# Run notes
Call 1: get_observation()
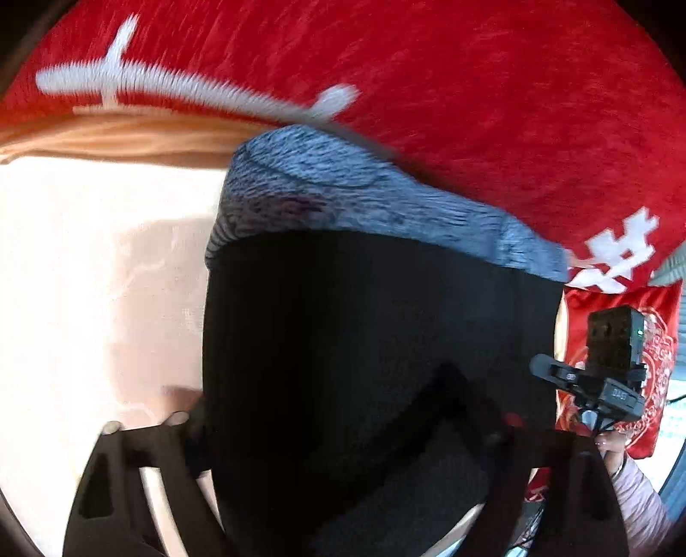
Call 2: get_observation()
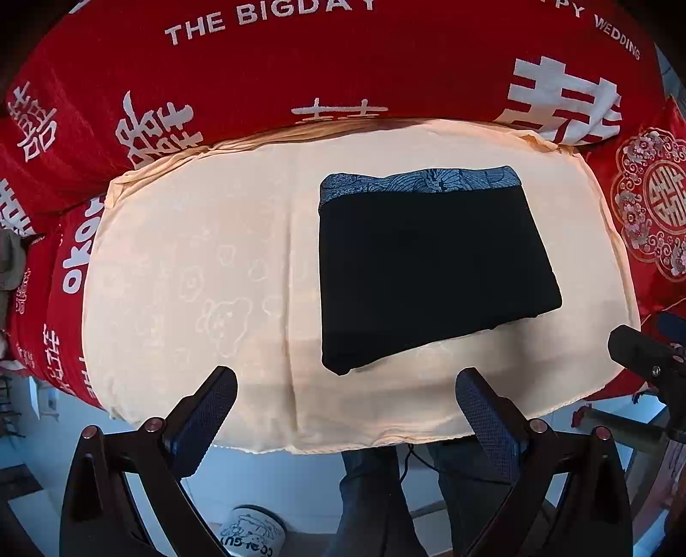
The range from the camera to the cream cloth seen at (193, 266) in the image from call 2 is 35.4 centimeters.
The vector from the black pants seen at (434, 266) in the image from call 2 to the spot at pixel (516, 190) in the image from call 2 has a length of 15.5 centimeters.
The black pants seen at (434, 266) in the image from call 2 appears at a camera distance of 25.1 centimeters.
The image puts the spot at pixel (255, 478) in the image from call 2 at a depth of 72.1 centimeters.
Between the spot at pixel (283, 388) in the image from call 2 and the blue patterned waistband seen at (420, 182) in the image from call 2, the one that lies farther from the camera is the spot at pixel (283, 388) in the image from call 2.
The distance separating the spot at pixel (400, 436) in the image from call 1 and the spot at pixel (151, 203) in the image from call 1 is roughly 14.7 centimeters.
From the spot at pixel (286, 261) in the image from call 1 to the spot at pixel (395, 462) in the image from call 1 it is 8.4 centimeters.
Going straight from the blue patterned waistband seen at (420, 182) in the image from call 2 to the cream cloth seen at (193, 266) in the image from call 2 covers 33.6 centimeters.
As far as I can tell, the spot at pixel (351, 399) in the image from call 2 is 30.9 centimeters from the camera.
